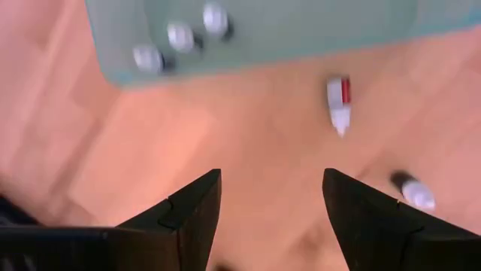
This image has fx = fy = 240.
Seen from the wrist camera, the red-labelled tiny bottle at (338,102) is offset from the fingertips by 70 millimetres right.
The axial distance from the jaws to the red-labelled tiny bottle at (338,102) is 104 millimetres.
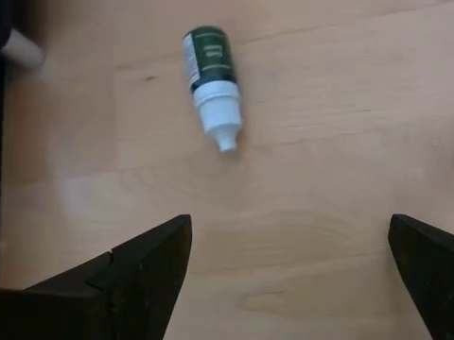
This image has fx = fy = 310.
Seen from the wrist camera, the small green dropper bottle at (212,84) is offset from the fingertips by 25 millimetres left.
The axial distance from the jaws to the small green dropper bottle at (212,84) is 24 millimetres.
